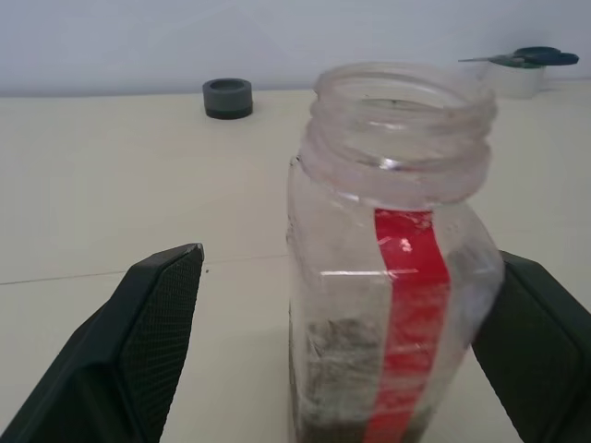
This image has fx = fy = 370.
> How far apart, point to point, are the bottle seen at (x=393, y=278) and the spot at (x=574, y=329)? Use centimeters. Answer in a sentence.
The actual distance between the bottle seen at (x=393, y=278) and the spot at (x=574, y=329) is close to 3 centimeters.
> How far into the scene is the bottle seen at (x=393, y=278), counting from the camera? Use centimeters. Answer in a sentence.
The camera is separated from the bottle seen at (x=393, y=278) by 7 centimeters.
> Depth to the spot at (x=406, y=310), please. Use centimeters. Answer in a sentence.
The z-distance from the camera to the spot at (x=406, y=310) is 8 centimeters.
